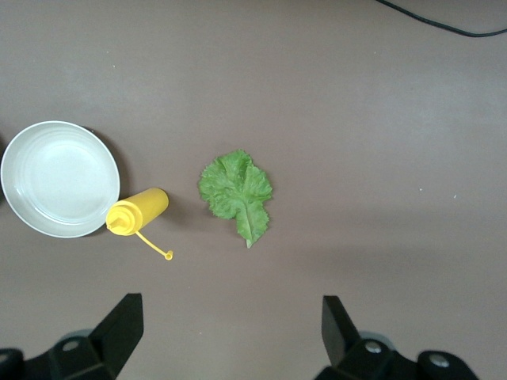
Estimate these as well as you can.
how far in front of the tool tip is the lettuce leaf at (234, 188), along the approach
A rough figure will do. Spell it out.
thirty-seven centimetres

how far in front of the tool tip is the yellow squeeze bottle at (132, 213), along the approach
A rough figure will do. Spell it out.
twenty-three centimetres

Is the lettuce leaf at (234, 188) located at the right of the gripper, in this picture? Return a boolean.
false

